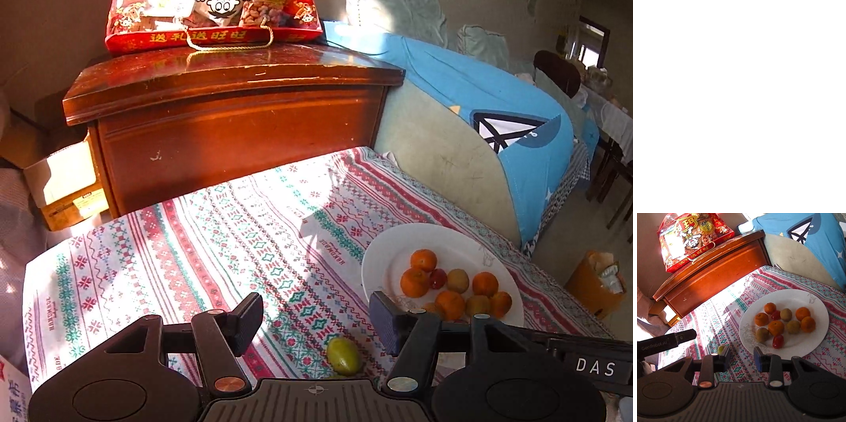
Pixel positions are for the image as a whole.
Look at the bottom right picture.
Which of the white plate at <819, 329> and point <750, 326> is at the greater distance from the camera?
(a) the white plate at <819, 329> (b) point <750, 326>
b

Tell me the distance between the white plate at <819, 329> and point <715, 365>.
(a) 107mm (b) 196mm (c) 661mm (d) 360mm
b

Which object lies further away from the lens, point <695, 298> or point <840, 319>?
(a) point <840, 319> (b) point <695, 298>
b

Tell me the distance from the camera to point <715, 365>.
(a) 89mm (b) 174mm (c) 46mm (d) 339mm
a

If you stretched a string from point <840, 319> straight to point <718, 252>, how long would it be?
(a) 250mm (b) 402mm
b

